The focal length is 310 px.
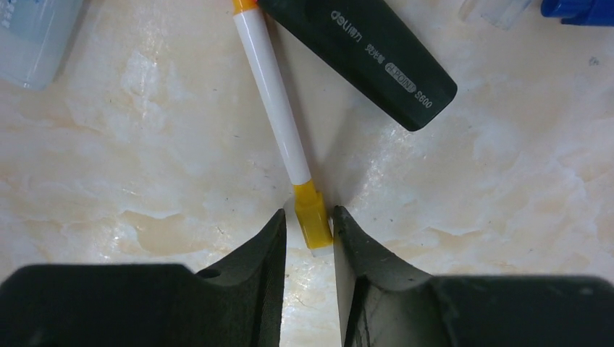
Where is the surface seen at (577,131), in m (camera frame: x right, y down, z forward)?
(0.111, -0.018, 0.130)

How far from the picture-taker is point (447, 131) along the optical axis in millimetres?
131

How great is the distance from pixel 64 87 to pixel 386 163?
0.136m

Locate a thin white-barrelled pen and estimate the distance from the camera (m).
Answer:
(274, 94), 0.116 m

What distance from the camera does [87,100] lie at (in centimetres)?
12.6

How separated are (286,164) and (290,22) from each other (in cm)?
5.5

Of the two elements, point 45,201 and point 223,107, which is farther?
point 45,201

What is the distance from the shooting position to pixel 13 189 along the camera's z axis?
0.147 metres

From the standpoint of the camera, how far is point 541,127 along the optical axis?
129mm

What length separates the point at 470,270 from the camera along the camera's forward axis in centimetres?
16.9

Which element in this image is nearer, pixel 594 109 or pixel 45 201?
pixel 594 109

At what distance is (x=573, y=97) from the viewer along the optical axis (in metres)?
0.123

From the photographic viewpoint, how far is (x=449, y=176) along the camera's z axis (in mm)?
141

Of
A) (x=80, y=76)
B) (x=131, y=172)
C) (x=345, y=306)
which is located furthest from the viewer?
(x=131, y=172)

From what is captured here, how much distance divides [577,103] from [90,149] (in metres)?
0.206

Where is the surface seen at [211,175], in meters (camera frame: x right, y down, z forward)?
(-0.046, 0.001, 0.142)

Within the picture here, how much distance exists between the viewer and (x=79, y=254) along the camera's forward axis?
0.547 feet

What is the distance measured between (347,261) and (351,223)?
1.25 inches

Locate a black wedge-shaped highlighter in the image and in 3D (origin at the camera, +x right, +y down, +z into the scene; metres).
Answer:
[362,53], at (0.017, -0.040, 0.103)

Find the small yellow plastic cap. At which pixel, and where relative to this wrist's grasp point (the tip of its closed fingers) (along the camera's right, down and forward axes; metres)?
[313, 217], offset (0.000, 0.000, -0.009)
